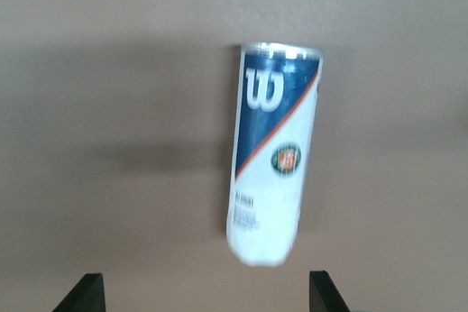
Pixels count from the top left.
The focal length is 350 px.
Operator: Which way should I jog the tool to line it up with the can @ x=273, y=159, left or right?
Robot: right
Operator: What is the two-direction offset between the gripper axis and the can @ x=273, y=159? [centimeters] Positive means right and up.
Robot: [5.1, 3.4]
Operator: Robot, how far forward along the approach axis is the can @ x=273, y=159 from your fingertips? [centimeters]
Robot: 15.4
